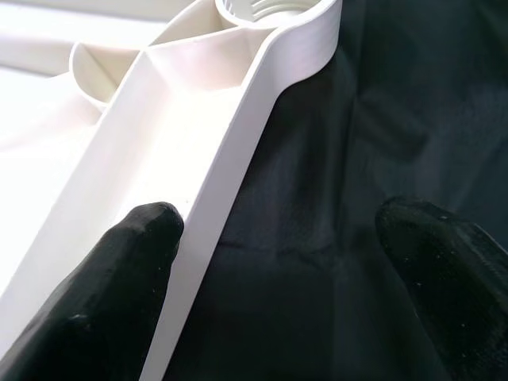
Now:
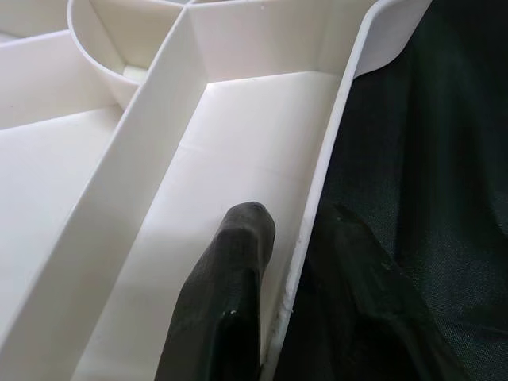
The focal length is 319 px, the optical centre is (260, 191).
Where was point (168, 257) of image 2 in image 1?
hidden
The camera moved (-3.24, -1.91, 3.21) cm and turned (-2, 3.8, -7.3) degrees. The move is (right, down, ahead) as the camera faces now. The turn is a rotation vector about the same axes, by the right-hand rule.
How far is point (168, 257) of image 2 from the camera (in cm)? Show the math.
Same point in image 1: hidden, so can't triangulate
Estimated depth: about 12.8 cm
